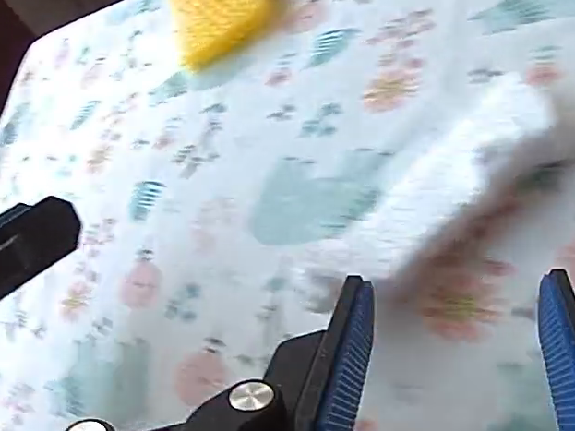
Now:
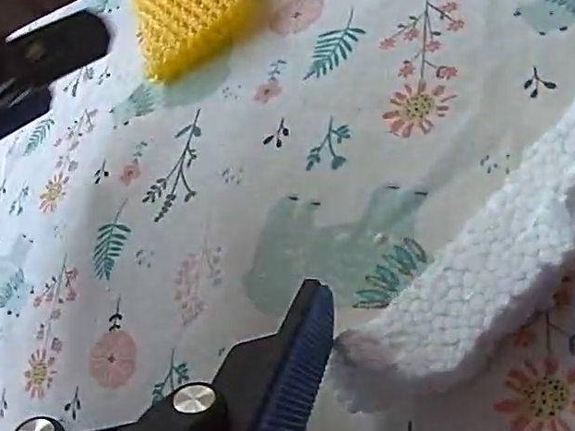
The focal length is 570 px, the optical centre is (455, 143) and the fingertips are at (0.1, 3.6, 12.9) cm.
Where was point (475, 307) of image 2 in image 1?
[406, 234]
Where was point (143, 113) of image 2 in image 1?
[176, 95]
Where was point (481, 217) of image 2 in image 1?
[419, 171]
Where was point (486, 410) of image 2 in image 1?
[414, 315]
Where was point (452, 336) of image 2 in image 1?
[387, 255]
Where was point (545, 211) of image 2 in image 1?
[464, 167]
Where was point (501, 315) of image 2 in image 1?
[423, 239]
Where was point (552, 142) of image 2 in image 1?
[477, 117]
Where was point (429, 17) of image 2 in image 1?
[408, 20]
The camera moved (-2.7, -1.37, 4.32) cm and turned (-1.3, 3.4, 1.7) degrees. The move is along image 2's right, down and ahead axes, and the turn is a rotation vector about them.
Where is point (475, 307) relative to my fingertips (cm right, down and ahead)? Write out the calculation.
In image 1: (406, 234)
Lens distortion: small
Without the rotation = (406, 234) rotated by (1.3, -3.4, -1.7) degrees = (374, 223)
Shift in x = 374 - 475 = -101 px
Pixels from centre = 374 - 455 = -81 px
Depth = (focal length × move right - pixels from centre × move ahead) / shift = (570 × (-2.7) - (-81) × 4.32) / (-101) = (-1539 - (-349.92)) / (-101) = -1189.08 / (-101) = 11.8 cm
Right of the camera = (x - centre x) × depth / focal length = (475 - 455) × 11.8 / 570 = 0.4 cm
Down from the camera = (y - centre y) × depth / focal length = (307 - 143) × 11.8 / 570 = 3.4 cm
Offset = (right, down, depth) - fingertips = (0.4, 3.4, 11.8) - (0.1, 3.6, 12.9) = (0.3, -0.2, -1.1) cm
Would closing now pinch that exact spot? yes
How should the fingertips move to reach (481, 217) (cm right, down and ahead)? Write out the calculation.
In image 1: (419, 171)
Lens distortion: small
Without the rotation = (419, 171) rotated by (1.3, -3.4, -1.7) degrees = (386, 160)
Shift in x = 386 - 481 = -95 px
Pixels from centre = 386 - 455 = -69 px
Depth = (focal length × move right - pixels from centre × move ahead) / shift = (570 × (-2.7) - (-69) × 4.32) / (-95) = (-1539 - (-298.08)) / (-95) = -1240.92 / (-95) = 13.1 cm
Right of the camera = (x - centre x) × depth / focal length = (481 - 455) × 13.1 / 570 = 0.6 cm
Down from the camera = (y - centre y) × depth / focal length = (217 - 143) × 13.1 / 570 = 1.7 cm
Offset = (right, down, depth) - fingertips = (0.6, 1.7, 13.1) - (0.1, 3.6, 12.9) = (0.5, -1.9, 0.2) cm
Would closing now pinch that exact spot? no
